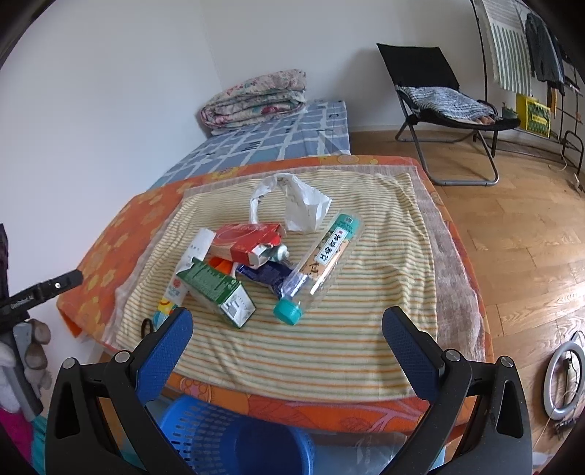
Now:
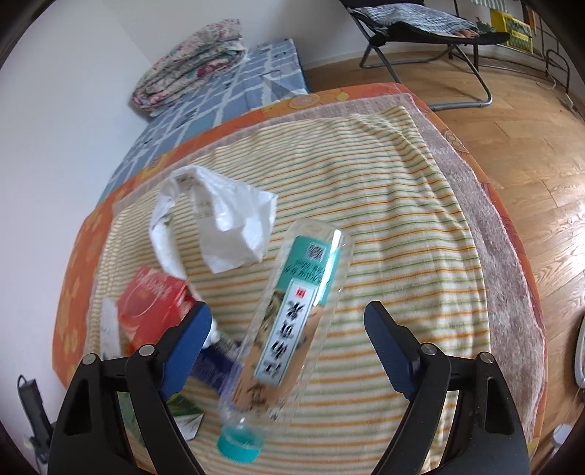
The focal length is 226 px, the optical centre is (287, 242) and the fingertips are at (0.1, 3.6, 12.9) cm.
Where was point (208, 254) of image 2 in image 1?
[288, 219]
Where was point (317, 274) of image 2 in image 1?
[348, 228]
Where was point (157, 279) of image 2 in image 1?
[250, 225]
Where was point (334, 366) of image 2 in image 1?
[346, 282]
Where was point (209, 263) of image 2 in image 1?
[287, 224]
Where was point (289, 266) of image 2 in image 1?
[336, 222]
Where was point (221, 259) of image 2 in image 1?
[294, 224]
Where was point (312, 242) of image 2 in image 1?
[348, 216]
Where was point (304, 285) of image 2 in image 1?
[342, 230]
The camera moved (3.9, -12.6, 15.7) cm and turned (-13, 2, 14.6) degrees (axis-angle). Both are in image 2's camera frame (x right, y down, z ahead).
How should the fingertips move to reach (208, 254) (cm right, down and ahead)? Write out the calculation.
Match in image 1: (288, 219)
Lens distortion: small
Corrected for the turn = (288, 219) rotated by (13, -2, -14.6) degrees = (267, 167)
Parallax in y = 167 - 254 = -87 px
Pixels from centre = 167 - 242 = -75 px
Depth = (focal length × move down - pixels from centre × move ahead) / parallax = (226 × (-12.6) - (-75) × 15.7) / (-87) = (-2847.6 - (-1177.5)) / (-87) = -1670.1 / (-87) = 19.2 cm
Right of the camera ≈ -7.0 cm
Down from the camera ≈ 1.1 cm
From the fingertips = (right, down, depth) - fingertips = (-7.0, 1.1, 19.2) - (0.1, 3.6, 12.9) = (-7.1, -2.5, 6.3) cm
Between the fingers? no
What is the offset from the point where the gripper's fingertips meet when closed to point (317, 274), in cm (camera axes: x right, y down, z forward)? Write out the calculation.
Match in image 1: (348, 228)
Lens distortion: small
Corrected for the turn = (348, 228) rotated by (13, -2, -14.6) degrees = (330, 161)
Parallax in y = 161 - 274 = -113 px
Pixels from centre = 161 - 242 = -81 px
Depth = (focal length × move down - pixels from centre × move ahead) / parallax = (226 × (-12.6) - (-81) × 15.7) / (-113) = (-2847.6 - (-1271.7)) / (-113) = -1575.9 / (-113) = 13.9 cm
Right of the camera = (x - centre x) × depth / focal length = (317 - 287) × 13.9 / 226 = 1.8 cm
Down from the camera = (y - centre y) × depth / focal length = (274 - 242) × 13.9 / 226 = 2.0 cm
From the fingertips = (right, down, depth) - fingertips = (1.8, 2.0, 13.9) - (0.1, 3.6, 12.9) = (1.7, -1.6, 1.0) cm
Between the fingers? maybe
